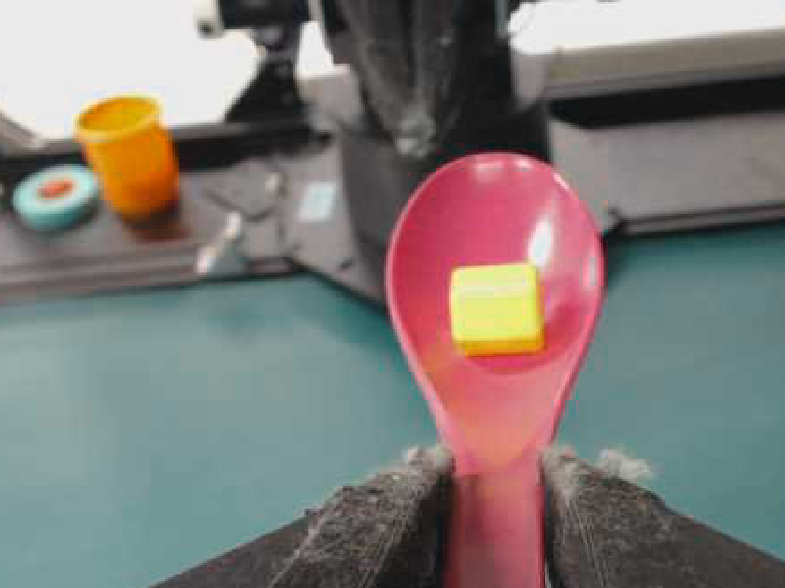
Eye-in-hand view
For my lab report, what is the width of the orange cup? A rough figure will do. 2 inches
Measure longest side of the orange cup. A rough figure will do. Estimated 3 inches.
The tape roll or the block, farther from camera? The farther one is the tape roll.
